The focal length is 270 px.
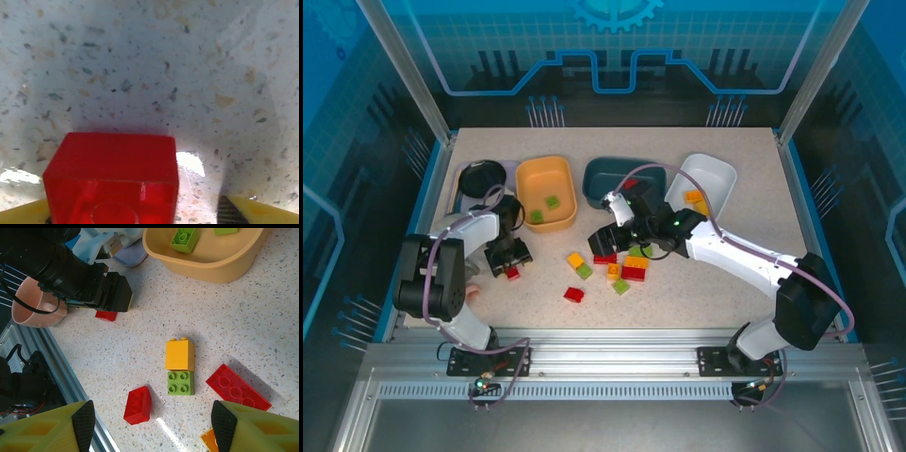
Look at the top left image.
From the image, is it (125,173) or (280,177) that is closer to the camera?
(125,173)

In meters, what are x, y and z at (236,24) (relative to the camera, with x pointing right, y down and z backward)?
(0.022, -0.022, -0.066)

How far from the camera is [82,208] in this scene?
2.63 inches

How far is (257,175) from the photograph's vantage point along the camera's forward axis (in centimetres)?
8.7

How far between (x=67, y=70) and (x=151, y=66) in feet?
0.077

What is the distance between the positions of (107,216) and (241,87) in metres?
0.050

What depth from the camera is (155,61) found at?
7.1 centimetres

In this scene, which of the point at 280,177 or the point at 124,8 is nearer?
the point at 124,8

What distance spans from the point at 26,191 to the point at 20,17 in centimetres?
6.1

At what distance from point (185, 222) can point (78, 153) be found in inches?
2.06

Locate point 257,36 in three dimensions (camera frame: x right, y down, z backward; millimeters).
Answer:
(27, -19, -68)

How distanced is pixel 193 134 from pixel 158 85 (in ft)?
0.063

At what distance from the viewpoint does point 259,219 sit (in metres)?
0.071

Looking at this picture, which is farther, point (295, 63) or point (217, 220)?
point (217, 220)

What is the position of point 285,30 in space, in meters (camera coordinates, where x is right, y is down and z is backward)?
(0.034, -0.020, -0.067)

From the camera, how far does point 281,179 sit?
0.088 m

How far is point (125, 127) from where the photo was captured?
0.265ft

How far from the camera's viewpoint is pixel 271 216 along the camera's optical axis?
2.90 inches

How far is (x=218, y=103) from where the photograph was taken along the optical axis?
7.6 cm

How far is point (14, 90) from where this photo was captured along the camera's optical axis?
7.6cm

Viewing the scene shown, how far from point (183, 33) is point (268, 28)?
0.021m
